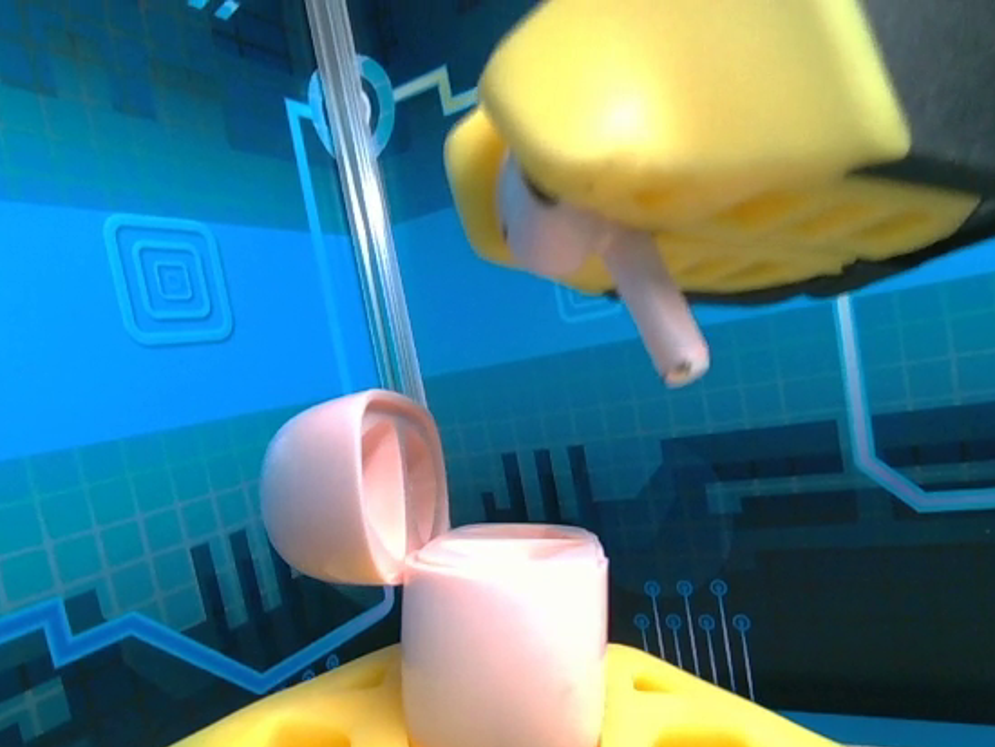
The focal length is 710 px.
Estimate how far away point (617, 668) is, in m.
0.08
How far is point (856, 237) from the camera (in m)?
0.09
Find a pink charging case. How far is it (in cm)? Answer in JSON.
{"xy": [503, 688], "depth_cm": 6.2}
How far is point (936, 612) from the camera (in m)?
0.65
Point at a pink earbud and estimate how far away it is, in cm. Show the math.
Position in the image: (617, 272)
Endpoints: (497, 183), (708, 348)
Span in the image = sqrt((708 - 497)^2 + (348 - 183)^2) = 268 px
Real span ≈ 3.0 cm
Depth = focal length * real span / span in the image = 710 * 3.0 / 268 = 7.9 cm
